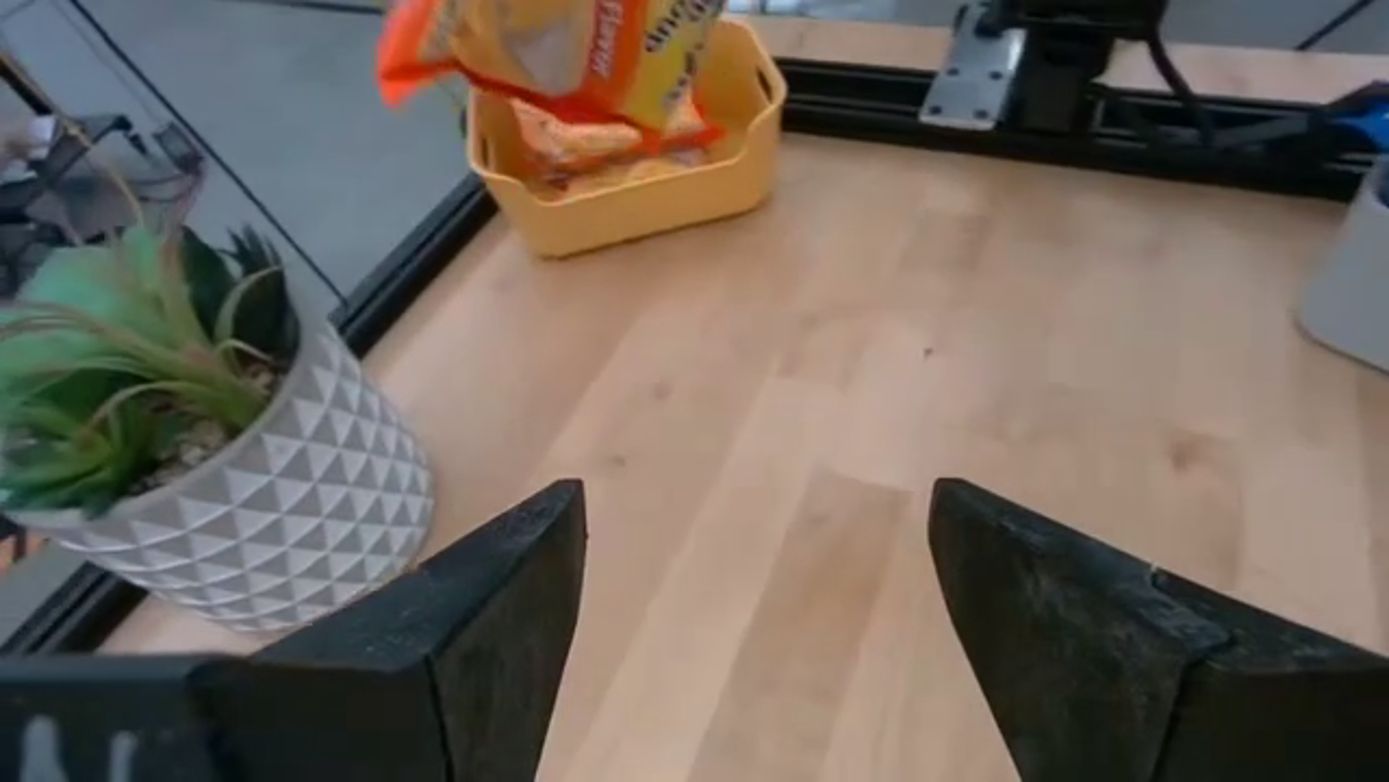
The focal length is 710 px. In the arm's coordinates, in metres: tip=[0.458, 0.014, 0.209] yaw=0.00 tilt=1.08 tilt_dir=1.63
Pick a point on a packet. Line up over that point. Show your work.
Packet: at (595, 57)
Spot straight below the gripper: below the picture
Offset right in the picture ~ -0.044 m
Offset up in the picture ~ 0.181 m
Picture right, in the arm's axes = (cos(yaw), sin(yaw)) = (cos(0.00), sin(0.00)) = (1.000, 0.000)
Picture up, in the arm's axes = (-sin(yaw), cos(yaw)) = (0.000, 1.000)
Move = offset right * picture right + offset up * picture up = -0.044 * (1.000, 0.000) + 0.181 * (0.000, 1.000) = (-0.044, 0.181) m
Goal = tip + move = (0.458, 0.014) + (-0.044, 0.181) = (0.414, 0.195) m
Length of the move = sqrt((-0.044)**2 + 0.181**2) = 0.186 m
Lined up before the move (within 0.02 m)? 0.186 >= 0.02, so no
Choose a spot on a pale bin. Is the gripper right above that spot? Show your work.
Pale bin: at (576, 224)
Spot straight below the gripper: below the picture
Offset right in the picture ~ -0.109 m
Offset up in the picture ~ 0.331 m
Picture right, in the arm's axes = (cos(yaw), sin(yaw)) = (cos(0.00), sin(0.00)) = (1.000, 0.000)
Picture up, in the arm's axes = (-sin(yaw), cos(yaw)) = (0.000, 1.000)
Move = offset right * picture right + offset up * picture up = -0.109 * (1.000, 0.000) + 0.331 * (0.000, 1.000) = (-0.109, 0.331) m
Goal = tip + move = (0.458, 0.014) + (-0.109, 0.331) = (0.349, 0.345) m
Length of the move = sqrt((-0.109)**2 + 0.331**2) = 0.348 m
Lined up (within 0.02 m)? 0.348 >= 0.02, so no
